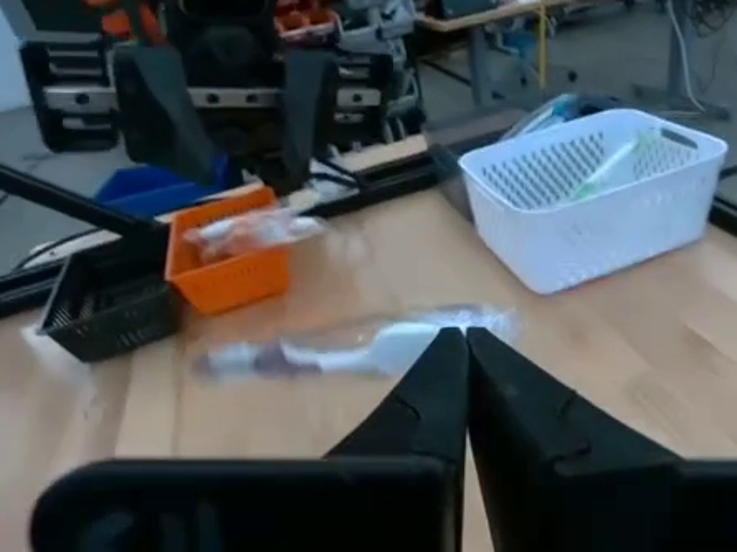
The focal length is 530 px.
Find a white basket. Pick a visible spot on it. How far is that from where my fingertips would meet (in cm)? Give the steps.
Where the fingertips would meet: pixel (461, 347), depth ≈ 10.9 cm
White basket: pixel (565, 240), depth ≈ 41.4 cm
Ahead = object depth - fingertip depth = 41.4 - 10.9 = 30.5 cm
Right of the fingertips ≈ 11.1 cm
Down from the fingertips ≈ -3.1 cm
Distance = √(ahead² + right² + down²) = √(30.5² + 11.1² + (-3.1)²) = 32.6 cm
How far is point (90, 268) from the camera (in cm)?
56.8
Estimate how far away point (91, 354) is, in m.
0.47
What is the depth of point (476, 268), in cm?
50.0
